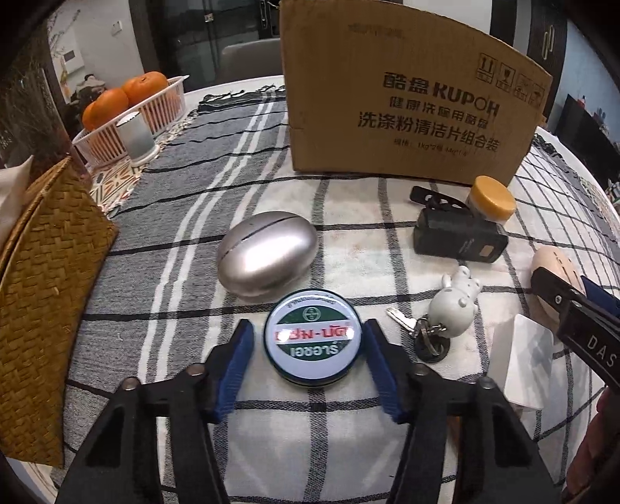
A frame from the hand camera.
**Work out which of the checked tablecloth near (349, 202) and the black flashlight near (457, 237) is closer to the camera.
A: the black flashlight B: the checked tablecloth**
A: the black flashlight

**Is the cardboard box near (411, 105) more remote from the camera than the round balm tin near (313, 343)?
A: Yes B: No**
A: Yes

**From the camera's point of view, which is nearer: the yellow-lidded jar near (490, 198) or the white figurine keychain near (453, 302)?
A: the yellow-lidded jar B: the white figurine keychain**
B: the white figurine keychain

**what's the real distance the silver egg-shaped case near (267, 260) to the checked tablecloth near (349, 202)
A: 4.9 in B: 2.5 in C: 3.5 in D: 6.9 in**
C: 3.5 in

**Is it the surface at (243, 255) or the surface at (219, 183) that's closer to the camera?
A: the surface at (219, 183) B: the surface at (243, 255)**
B: the surface at (243, 255)

